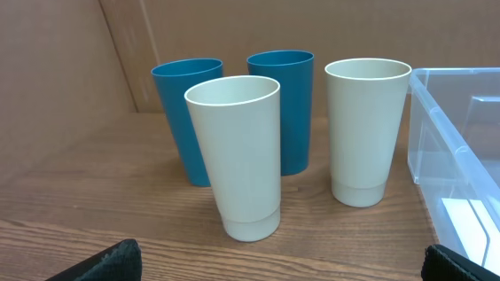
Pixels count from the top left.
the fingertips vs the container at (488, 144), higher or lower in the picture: lower
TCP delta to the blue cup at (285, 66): right: 0.0 cm / up: 1.3 cm / forward: 28.6 cm
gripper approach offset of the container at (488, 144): 29.1 cm
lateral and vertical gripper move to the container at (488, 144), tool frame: right: 28.2 cm / down: 9.1 cm
